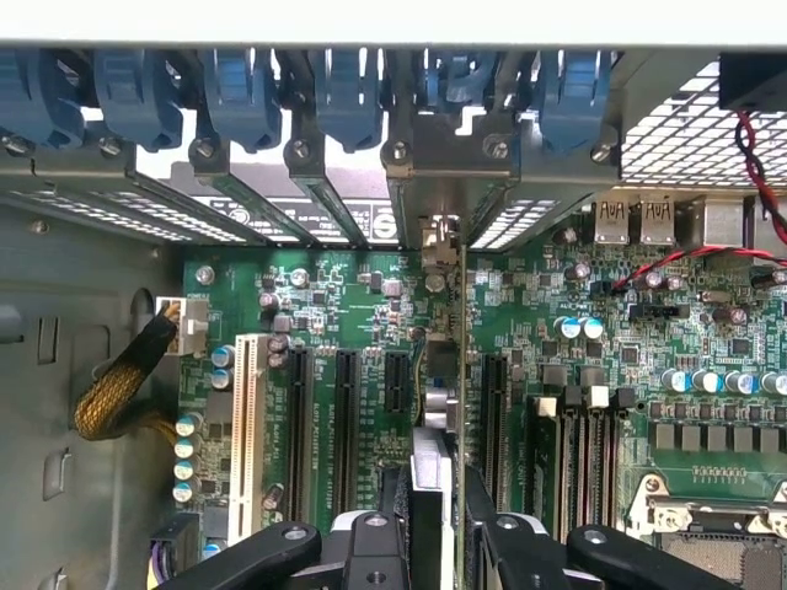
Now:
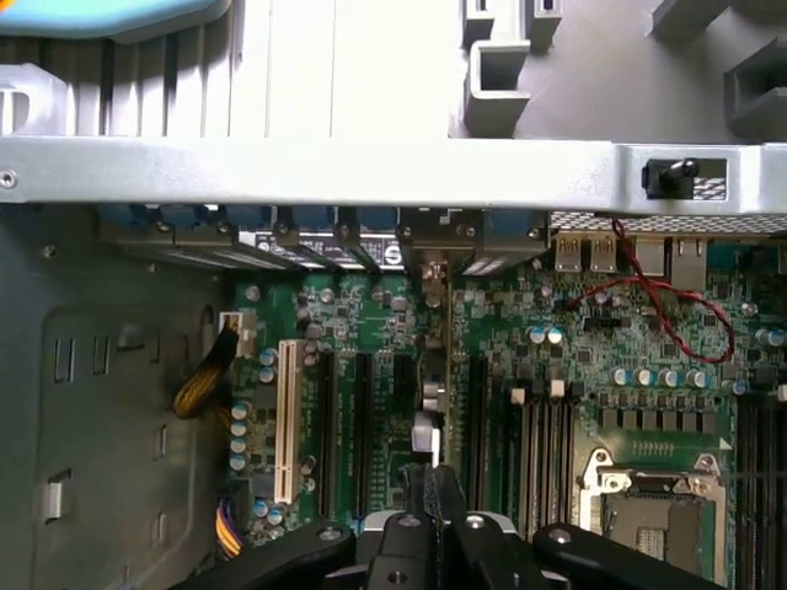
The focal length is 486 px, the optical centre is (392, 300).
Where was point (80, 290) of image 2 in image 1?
out of view
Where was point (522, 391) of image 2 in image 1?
[552, 400]
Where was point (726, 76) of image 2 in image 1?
out of view
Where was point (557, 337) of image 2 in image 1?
[596, 330]
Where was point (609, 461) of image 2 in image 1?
[663, 491]
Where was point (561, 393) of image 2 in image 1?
[604, 403]
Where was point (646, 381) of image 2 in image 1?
[712, 387]
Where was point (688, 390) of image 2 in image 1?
[764, 398]
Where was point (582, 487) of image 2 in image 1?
[628, 524]
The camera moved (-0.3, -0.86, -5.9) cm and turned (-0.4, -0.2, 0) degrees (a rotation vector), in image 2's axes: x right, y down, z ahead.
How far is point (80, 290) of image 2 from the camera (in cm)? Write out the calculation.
In image 1: out of view, so can't triangulate
Depth ≈ 15.7 cm
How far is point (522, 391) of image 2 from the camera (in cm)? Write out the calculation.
In image 1: (552, 400)
Lens distortion: small
With the camera's turn undone = (552, 400) rotated by (0.4, 0.2, 0) degrees = (554, 397)
Shift in x = 554 − 522 = 32 px
Pixels from centre = 554 − 392 = 162 px
Depth = (focal length × move right − pixels from centre × move ahead) / shift = (486 × (-0.3) − 162 × (-5.9)) / 32 = (-145.8 − (-955.8)) / 32 = 810 / 32 = 25.3 cm
